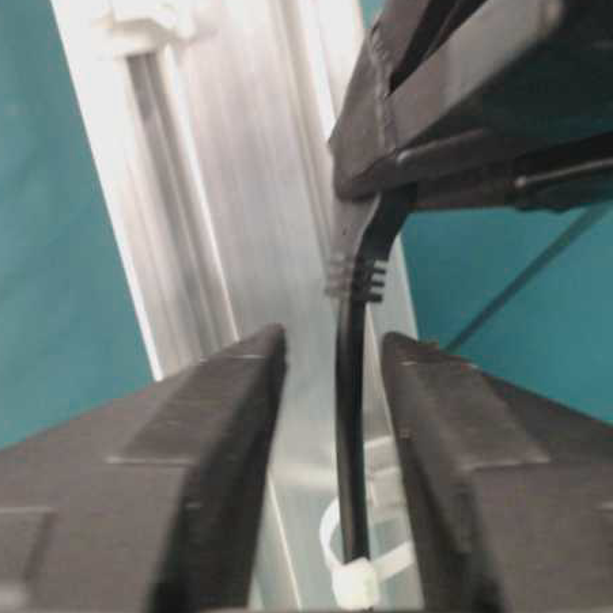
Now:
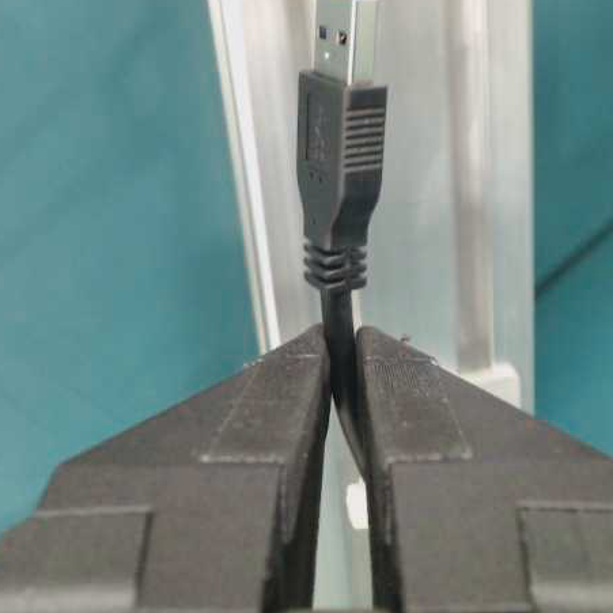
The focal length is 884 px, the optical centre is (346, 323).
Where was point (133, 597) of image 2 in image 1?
on the gripper
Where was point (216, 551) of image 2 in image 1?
on the gripper
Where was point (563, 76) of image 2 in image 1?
hidden
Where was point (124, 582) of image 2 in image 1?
on the gripper
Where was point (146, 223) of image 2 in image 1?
[31, 324]
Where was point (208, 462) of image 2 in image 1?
on the gripper
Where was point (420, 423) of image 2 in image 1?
on the gripper
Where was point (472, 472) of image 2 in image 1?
on the gripper
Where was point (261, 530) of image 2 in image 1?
on the gripper
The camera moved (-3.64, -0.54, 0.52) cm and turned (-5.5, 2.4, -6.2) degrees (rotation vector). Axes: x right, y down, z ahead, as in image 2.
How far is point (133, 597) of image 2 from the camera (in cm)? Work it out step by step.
In image 1: it moves with the camera, so can't triangulate
Estimated depth ~ 7.8 cm
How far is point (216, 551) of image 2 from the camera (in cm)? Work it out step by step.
In image 1: it moves with the camera, so can't triangulate
Estimated depth ~ 8.0 cm
